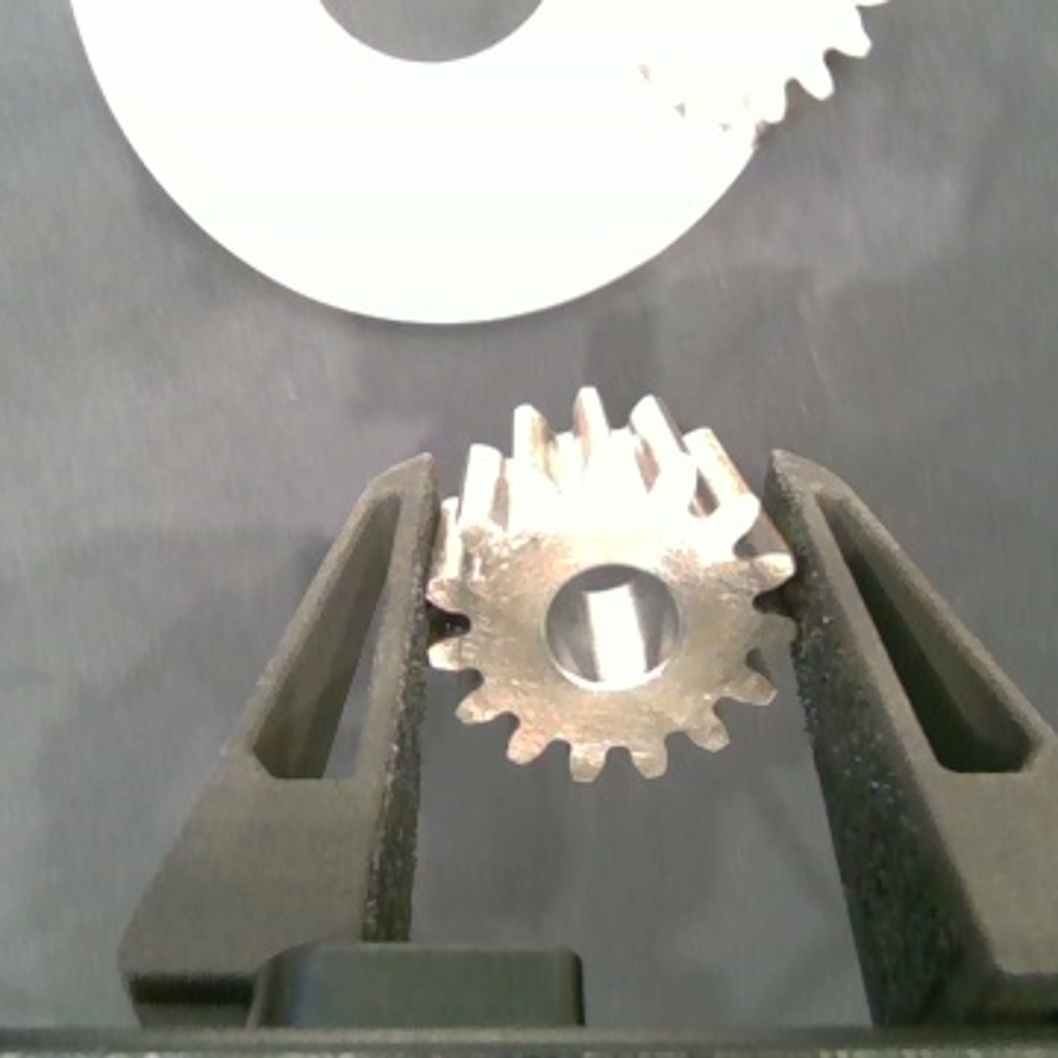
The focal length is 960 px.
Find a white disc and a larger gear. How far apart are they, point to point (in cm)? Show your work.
White disc: at (442, 192), depth ~ 18.0 cm
Larger gear: at (609, 559), depth ~ 10.0 cm
Difference across the image ~ 7.1 cm
Depth difference = 18.0 - 10.0 = 8.0 cm
Distance = sqrt(difference across the image**2 + depth difference**2) = sqrt(7.1**2 + 8.0**2) = 10.7 cm
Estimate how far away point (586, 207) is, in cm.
17.9
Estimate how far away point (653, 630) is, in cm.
10.9
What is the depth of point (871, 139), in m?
0.18
